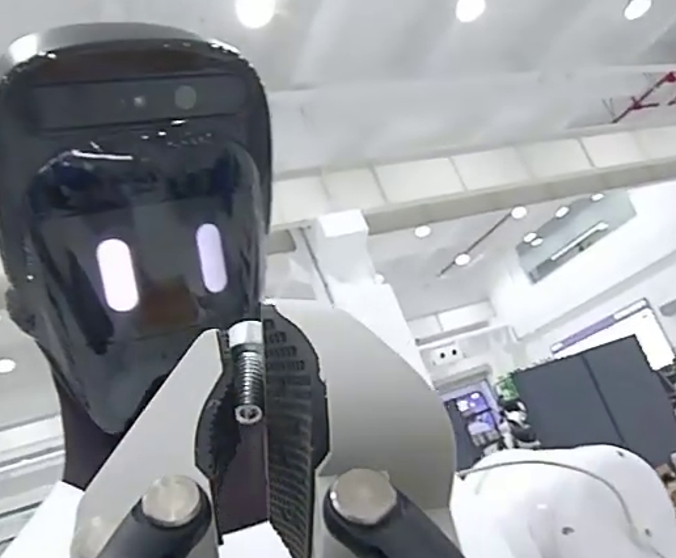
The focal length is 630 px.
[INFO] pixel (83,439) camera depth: 35.1 centimeters
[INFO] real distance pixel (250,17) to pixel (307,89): 86.6 centimeters
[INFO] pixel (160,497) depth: 8.3 centimeters
